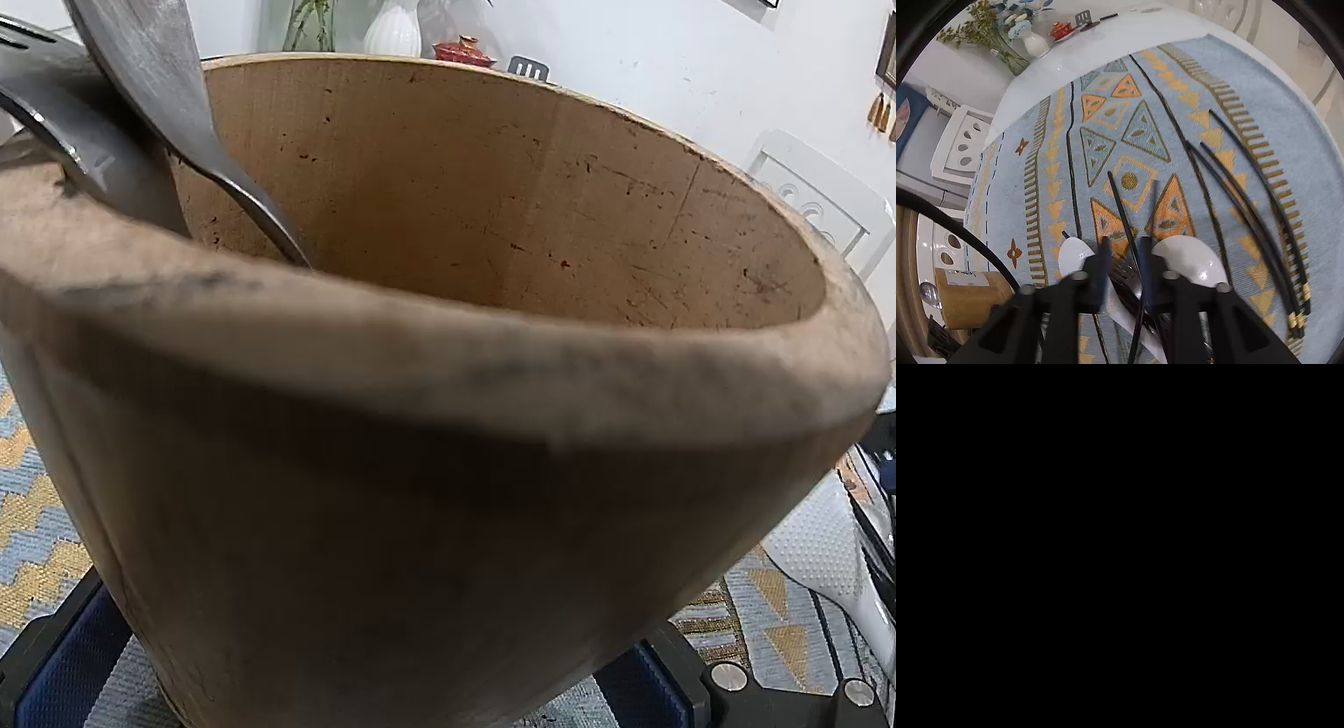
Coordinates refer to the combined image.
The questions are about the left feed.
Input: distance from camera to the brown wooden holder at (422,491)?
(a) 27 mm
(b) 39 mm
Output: (a) 27 mm
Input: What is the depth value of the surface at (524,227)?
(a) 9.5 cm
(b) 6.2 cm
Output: (a) 9.5 cm
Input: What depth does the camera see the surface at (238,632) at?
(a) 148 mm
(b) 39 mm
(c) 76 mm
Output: (b) 39 mm
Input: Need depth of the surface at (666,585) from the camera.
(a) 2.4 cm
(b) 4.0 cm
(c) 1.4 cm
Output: (b) 4.0 cm
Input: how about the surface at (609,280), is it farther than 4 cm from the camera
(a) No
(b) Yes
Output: (b) Yes
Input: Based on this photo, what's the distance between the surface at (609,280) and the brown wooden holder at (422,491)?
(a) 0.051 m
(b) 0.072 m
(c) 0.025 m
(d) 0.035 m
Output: (b) 0.072 m
